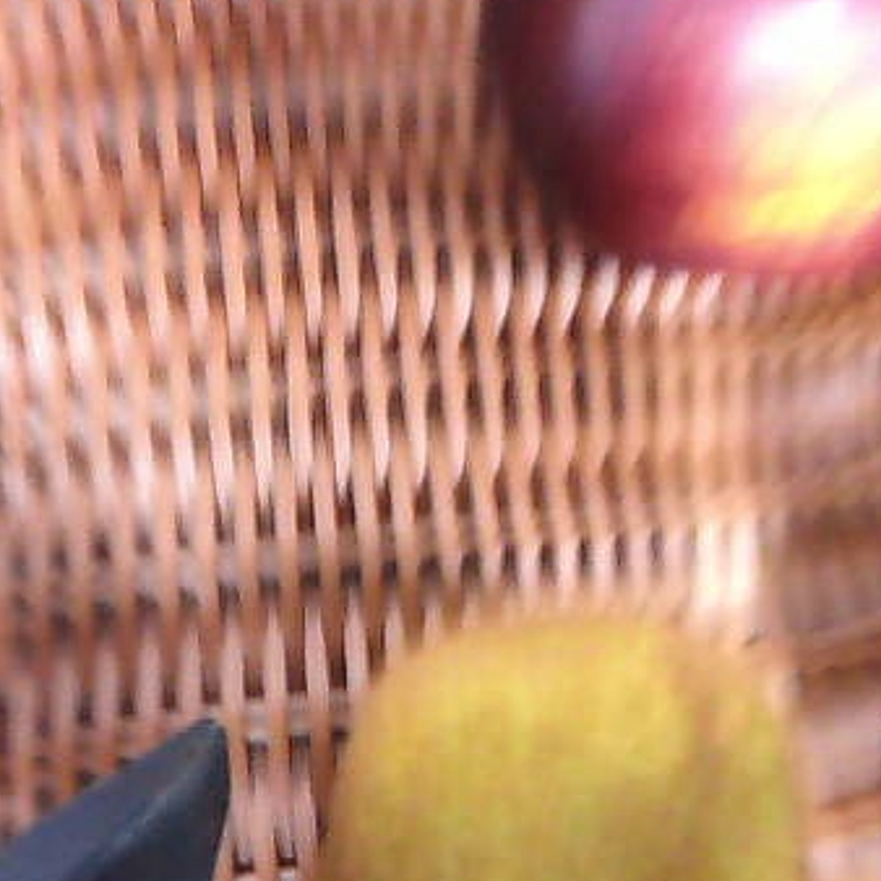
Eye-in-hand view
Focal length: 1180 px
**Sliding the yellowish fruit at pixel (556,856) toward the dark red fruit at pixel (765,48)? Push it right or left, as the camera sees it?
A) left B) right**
B

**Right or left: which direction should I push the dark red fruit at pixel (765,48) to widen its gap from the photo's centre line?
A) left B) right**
B

